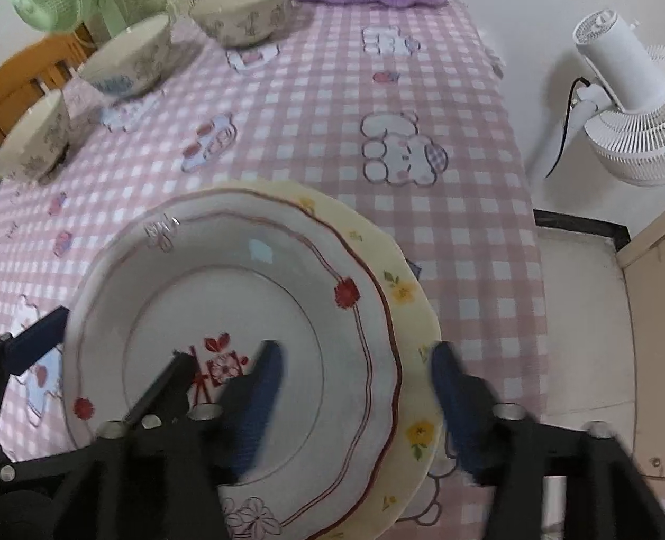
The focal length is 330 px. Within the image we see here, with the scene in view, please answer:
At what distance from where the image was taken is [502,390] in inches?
6.09

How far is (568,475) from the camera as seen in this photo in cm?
5.4

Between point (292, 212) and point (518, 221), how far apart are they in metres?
0.150

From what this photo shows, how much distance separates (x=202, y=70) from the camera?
0.305 m

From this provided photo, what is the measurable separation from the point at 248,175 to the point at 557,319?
3.326ft

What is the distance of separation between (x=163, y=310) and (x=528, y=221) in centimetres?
23.7

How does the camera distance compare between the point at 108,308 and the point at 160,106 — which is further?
the point at 160,106

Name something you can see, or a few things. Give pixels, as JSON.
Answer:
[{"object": "white floor fan", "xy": [648, 110]}]

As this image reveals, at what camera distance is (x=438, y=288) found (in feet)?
0.598

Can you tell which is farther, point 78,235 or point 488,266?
point 78,235

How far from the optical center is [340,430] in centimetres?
12.2

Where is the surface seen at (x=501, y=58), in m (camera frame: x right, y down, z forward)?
(0.310, -0.398, 0.455)

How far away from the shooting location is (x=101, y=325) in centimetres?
14.5

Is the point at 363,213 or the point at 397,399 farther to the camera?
the point at 363,213

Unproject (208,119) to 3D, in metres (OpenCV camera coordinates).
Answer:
(-0.117, -0.138, 0.263)

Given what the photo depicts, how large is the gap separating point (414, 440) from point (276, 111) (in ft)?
0.862

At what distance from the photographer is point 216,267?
0.166m

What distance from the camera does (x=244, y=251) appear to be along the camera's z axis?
161mm
